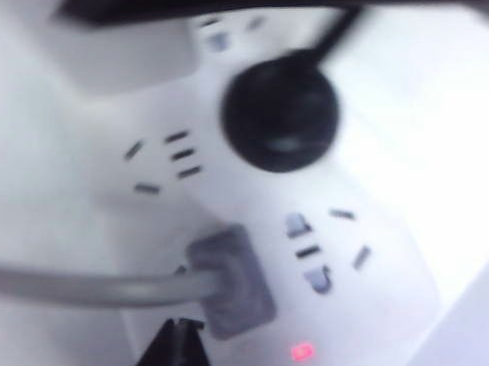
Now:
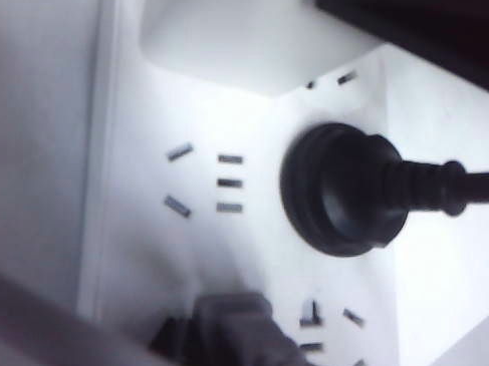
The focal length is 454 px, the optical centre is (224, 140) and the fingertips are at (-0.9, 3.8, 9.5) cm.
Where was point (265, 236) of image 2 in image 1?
[229, 181]
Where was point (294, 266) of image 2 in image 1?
[264, 193]
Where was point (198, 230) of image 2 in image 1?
[169, 198]
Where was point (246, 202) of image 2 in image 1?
[202, 162]
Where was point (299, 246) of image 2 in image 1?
[263, 176]
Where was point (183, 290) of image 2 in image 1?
[173, 243]
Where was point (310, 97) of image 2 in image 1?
[226, 57]
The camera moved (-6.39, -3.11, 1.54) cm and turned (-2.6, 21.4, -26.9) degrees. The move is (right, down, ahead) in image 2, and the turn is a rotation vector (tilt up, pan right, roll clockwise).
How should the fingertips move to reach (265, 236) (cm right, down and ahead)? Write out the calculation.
Same point in image 1: (229, 181)
Lens distortion: small
Corrected for the turn = (229, 181) rotated by (2.6, -21.4, 26.9) degrees = (42, 119)
Disparity in x = 42 - 265 = -223 px
Pixels from centre = 42 - 224 = -182 px
Depth = (focal length * move right - pixels from centre * move ahead) / disparity = (454 * (-6.39) - (-182) * 1.54) / (-223) = (-2901.06 - (-280.28)) / (-223) = -2620.78 / (-223) = 11.8 cm
Right of the camera = (x - centre x) * depth / focal length = (265 - 224) * 11.8 / 454 = 1.1 cm
Down from the camera = (y - centre y) * depth / focal length = (236 - 140) * 11.8 / 454 = 2.5 cm
Offset = (right, down, depth) - fingertips = (1.1, 2.5, 11.8) - (-0.9, 3.8, 9.5) = (2.0, -1.3, 2.3) cm
Would the fingertips close on that exact spot? no
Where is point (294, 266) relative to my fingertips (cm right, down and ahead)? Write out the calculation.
Same point in image 1: (264, 193)
Lens distortion: small
Corrected for the turn = (264, 193) rotated by (2.6, -21.4, 26.9) degrees = (72, 147)
Disparity in x = 72 - 294 = -222 px
Pixels from centre = 72 - 224 = -152 px
Depth = (focal length * move right - pixels from centre * move ahead) / disparity = (454 * (-6.39) - (-152) * 1.54) / (-222) = (-2901.06 - (-234.08)) / (-222) = -2666.98 / (-222) = 12.0 cm
Right of the camera = (x - centre x) * depth / focal length = (294 - 224) * 12.0 / 454 = 1.9 cm
Down from the camera = (y - centre y) * depth / focal length = (266 - 140) * 12.0 / 454 = 3.3 cm
Offset = (right, down, depth) - fingertips = (1.9, 3.3, 12.0) - (-0.9, 3.8, 9.5) = (2.8, -0.5, 2.5) cm
Would the fingertips close on that exact spot? no
